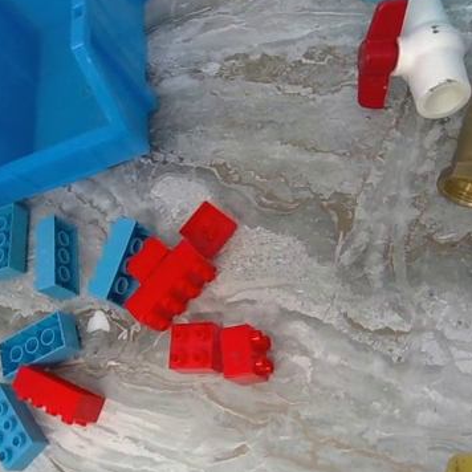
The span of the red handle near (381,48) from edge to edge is 2.4 centimetres.
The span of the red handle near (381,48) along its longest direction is 6.6 centimetres.
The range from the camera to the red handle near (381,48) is 32.3 centimetres.
